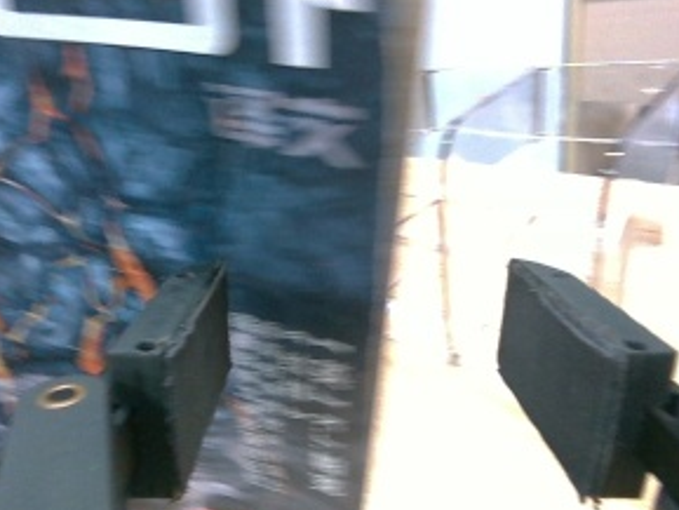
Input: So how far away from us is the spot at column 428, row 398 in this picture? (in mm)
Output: 286 mm
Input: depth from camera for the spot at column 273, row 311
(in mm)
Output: 125 mm
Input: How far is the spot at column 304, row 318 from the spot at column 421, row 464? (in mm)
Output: 161 mm
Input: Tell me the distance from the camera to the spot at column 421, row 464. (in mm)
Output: 251 mm
